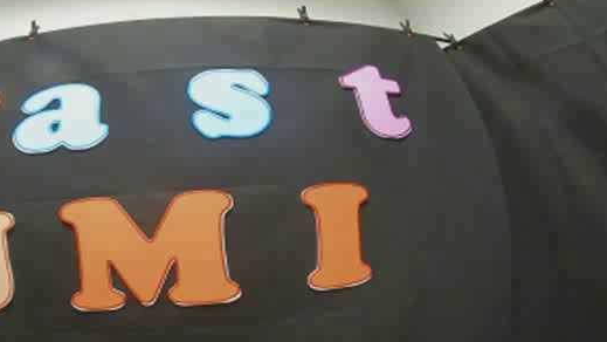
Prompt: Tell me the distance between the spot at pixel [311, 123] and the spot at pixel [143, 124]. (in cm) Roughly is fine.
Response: About 38cm

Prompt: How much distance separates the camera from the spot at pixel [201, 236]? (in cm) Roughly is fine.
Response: About 74cm

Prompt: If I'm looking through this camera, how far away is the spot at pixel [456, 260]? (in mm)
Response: About 973mm

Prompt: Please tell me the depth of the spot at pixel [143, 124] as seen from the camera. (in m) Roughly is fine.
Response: About 0.75m

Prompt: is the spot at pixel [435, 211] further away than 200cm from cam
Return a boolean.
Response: False

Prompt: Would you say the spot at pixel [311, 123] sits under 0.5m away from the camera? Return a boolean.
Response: False

